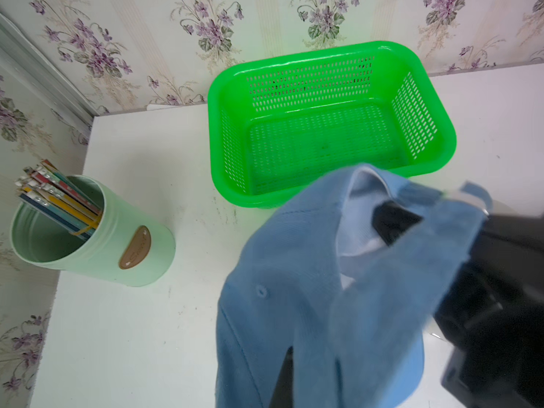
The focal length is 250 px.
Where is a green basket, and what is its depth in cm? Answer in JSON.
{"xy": [307, 114], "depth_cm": 51.8}
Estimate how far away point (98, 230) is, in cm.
27.3
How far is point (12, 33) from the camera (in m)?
0.404
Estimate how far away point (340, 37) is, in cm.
49.3
